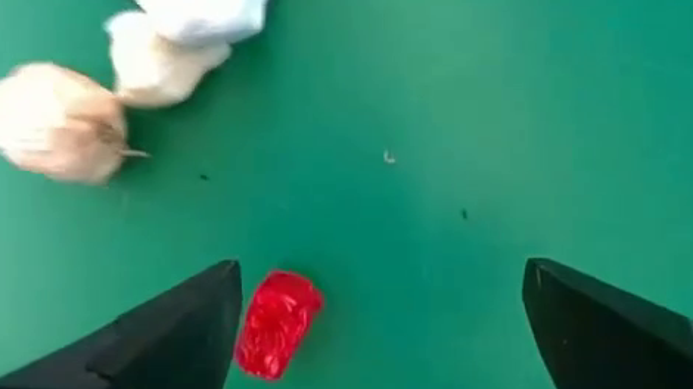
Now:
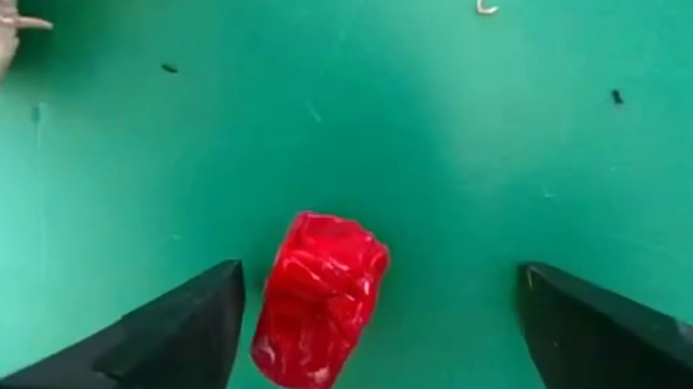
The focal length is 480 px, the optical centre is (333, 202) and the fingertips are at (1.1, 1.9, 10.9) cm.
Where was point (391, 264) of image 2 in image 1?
[325, 305]
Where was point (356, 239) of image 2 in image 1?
[303, 287]
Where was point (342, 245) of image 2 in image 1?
[294, 290]
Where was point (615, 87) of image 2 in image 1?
[464, 209]
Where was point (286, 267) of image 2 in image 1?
[258, 300]
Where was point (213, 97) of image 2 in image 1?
[227, 195]
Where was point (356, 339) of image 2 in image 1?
[297, 345]
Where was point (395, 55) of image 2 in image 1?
[336, 180]
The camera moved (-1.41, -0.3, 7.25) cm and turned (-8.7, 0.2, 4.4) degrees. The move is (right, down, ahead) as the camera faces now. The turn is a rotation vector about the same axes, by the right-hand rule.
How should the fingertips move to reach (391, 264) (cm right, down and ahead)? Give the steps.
Same point in image 1: (325, 305)
Lens distortion: small
Corrected for the turn = (325, 305) rotated by (8.7, -0.2, -4.4) degrees = (329, 231)
Parallax in x = 329 - 391 = -62 px
Pixels from centre = 329 - 333 = -4 px
Depth = (focal length * move right - pixels from centre * move ahead) / parallax = (480 * (-1.41) - (-4) * 7.25) / (-62) = (-676.8 - (-29)) / (-62) = -647.8 / (-62) = 10.4 cm
Right of the camera = (x - centre x) * depth / focal length = (391 - 333) * 10.4 / 480 = 1.3 cm
Down from the camera = (y - centre y) * depth / focal length = (264 - 202) * 10.4 / 480 = 1.3 cm
Offset = (right, down, depth) - fingertips = (1.3, 1.3, 10.4) - (1.1, 1.9, 10.9) = (0.2, -0.6, -0.5) cm
Is that point where the fingertips would close? yes
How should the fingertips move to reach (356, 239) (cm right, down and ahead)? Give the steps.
Same point in image 1: (303, 287)
Lens distortion: small
Corrected for the turn = (303, 287) rotated by (8.7, -0.2, -4.4) degrees = (306, 215)
Parallax in x = 306 - 356 = -50 px
Pixels from centre = 306 - 333 = -27 px
Depth = (focal length * move right - pixels from centre * move ahead) / parallax = (480 * (-1.41) - (-27) * 7.25) / (-50) = (-676.8 - (-195.75)) / (-50) = -481.05 / (-50) = 9.6 cm
Right of the camera = (x - centre x) * depth / focal length = (356 - 333) * 9.6 / 480 = 0.5 cm
Down from the camera = (y - centre y) * depth / focal length = (239 - 202) * 9.6 / 480 = 0.7 cm
Offset = (right, down, depth) - fingertips = (0.5, 0.7, 9.6) - (1.1, 1.9, 10.9) = (-0.6, -1.2, -1.3) cm
Is that point where the fingertips would close? maybe
